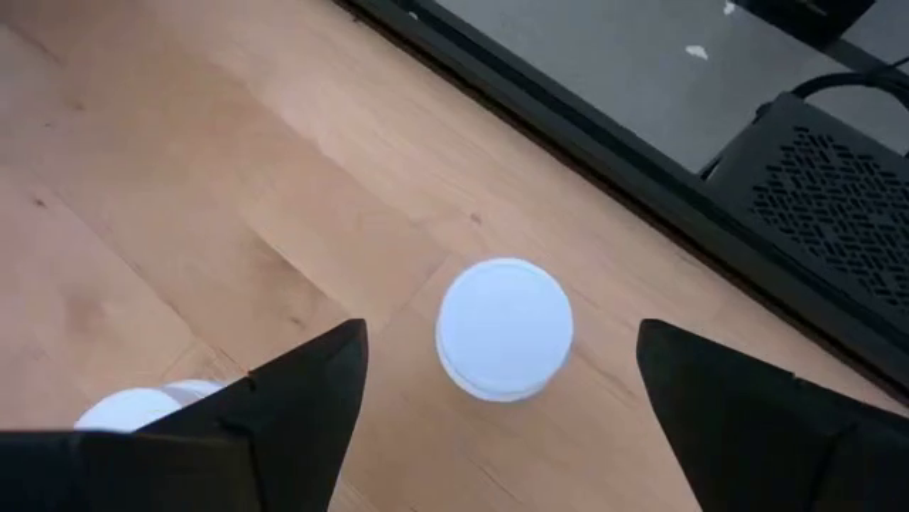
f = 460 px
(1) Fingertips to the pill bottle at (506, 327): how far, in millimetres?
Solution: 11 millimetres.
